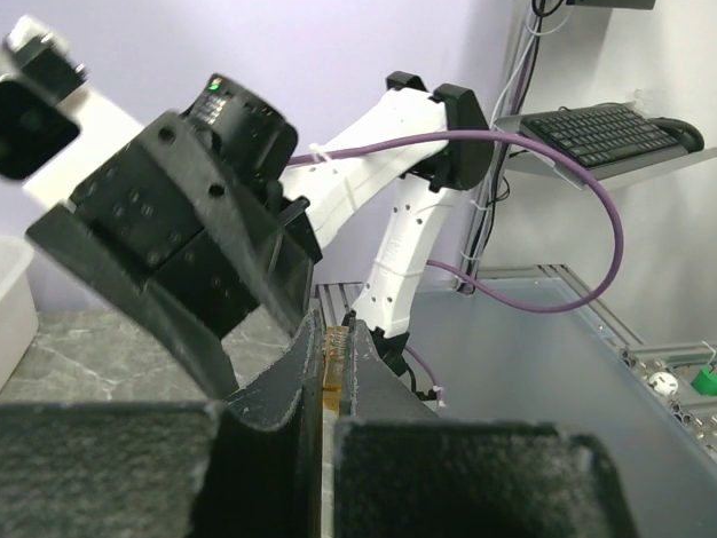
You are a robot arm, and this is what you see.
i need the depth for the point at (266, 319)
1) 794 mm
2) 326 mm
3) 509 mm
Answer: 1)
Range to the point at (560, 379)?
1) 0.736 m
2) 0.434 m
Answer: 1)
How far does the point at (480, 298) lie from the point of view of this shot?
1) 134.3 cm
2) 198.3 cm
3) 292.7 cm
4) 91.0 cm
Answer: 4)
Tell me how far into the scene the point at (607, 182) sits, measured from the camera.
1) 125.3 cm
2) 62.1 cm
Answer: 2)
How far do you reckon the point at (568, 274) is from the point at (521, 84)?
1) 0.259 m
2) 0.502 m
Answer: 2)
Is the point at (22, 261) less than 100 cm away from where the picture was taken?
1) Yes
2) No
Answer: 1)
